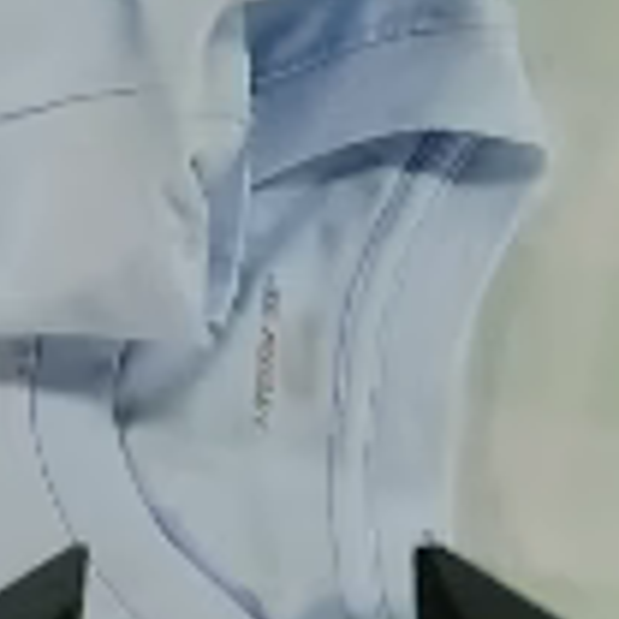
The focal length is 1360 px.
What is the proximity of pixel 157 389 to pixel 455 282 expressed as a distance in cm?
8.7

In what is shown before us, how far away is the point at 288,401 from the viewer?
0.363 metres

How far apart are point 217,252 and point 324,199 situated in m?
0.032

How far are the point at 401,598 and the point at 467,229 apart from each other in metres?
0.100

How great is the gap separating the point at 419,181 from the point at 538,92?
0.036m

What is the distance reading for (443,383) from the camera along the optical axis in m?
0.352

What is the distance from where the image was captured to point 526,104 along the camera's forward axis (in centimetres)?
33.3

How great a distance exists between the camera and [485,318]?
0.349 meters

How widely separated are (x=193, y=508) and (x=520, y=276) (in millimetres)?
110

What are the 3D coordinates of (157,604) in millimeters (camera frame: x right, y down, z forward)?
(-43, 83, 380)

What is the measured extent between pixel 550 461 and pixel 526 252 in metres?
0.053

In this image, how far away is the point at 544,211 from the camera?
13.47 inches

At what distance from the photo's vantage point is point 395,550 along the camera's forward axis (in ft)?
1.188

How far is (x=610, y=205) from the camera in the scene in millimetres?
338

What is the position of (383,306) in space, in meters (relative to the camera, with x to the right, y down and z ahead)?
(0.019, -0.001, 0.353)

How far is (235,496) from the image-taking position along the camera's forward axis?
1.220 ft

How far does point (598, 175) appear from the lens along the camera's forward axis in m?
0.337

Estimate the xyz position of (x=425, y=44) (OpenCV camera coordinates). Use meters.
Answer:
(0.028, -0.065, 0.335)
